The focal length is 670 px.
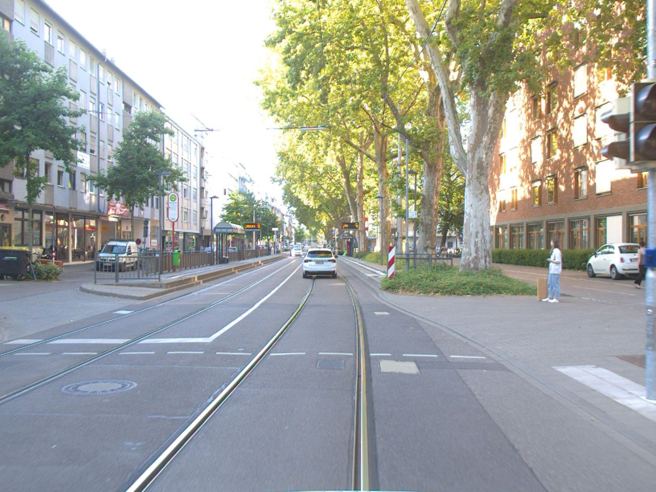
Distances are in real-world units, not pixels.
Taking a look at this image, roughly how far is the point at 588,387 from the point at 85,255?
148ft

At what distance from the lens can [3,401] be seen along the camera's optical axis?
22.3 ft

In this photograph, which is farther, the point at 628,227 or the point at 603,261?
the point at 628,227

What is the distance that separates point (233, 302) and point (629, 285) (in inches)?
575

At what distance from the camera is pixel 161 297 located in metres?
19.9

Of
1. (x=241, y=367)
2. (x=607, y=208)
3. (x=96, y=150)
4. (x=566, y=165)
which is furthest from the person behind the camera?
(x=96, y=150)

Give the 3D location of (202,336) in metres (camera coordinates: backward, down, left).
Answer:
(-11.52, 1.49, 2.16)

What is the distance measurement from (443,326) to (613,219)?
90.9 ft

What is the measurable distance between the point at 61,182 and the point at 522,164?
1352 inches

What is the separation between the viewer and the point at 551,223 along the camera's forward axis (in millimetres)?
47755

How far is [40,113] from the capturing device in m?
27.6

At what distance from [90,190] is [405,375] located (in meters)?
44.7

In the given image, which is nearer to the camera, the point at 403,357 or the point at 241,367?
the point at 241,367

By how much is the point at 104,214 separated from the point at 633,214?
111ft

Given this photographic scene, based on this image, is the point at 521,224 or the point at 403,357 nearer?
the point at 403,357

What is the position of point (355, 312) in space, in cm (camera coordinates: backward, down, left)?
(-1586, 150, -65)

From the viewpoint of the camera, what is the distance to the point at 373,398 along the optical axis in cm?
685

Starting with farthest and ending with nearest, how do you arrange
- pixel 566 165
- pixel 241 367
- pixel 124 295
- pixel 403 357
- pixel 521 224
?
pixel 521 224
pixel 566 165
pixel 124 295
pixel 403 357
pixel 241 367

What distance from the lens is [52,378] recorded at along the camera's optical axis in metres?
8.04

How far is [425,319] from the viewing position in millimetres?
14503

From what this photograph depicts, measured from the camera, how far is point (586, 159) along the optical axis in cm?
4051

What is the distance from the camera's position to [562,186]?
44.6 metres

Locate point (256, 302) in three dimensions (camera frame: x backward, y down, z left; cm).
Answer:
(-1847, 148, 198)
